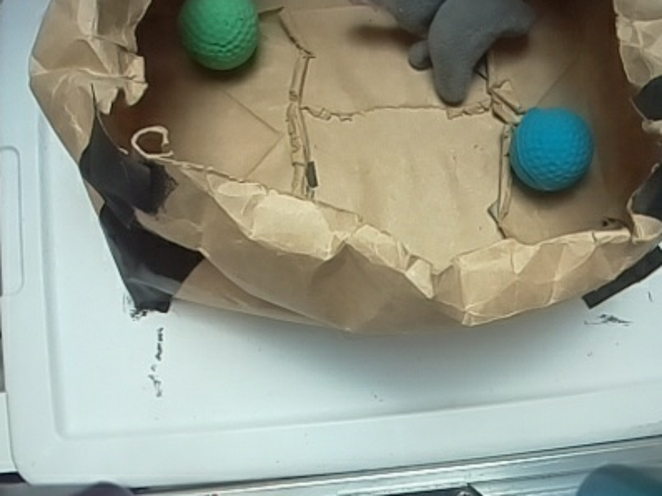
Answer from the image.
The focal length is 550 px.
Check whether the width of the blue-teal dimpled ball at (553, 148) is under 8 cm. (yes/no)
Answer:
yes
Need depth of the blue-teal dimpled ball at (553, 148) from the camera.
Answer:
Somewhere near 26.2 cm.
Camera distance of the white lid?
Answer:
I'd estimate 28.4 cm.
distance from camera to the green ball at (222, 27)?
Answer:
Estimated at 26.3 cm.
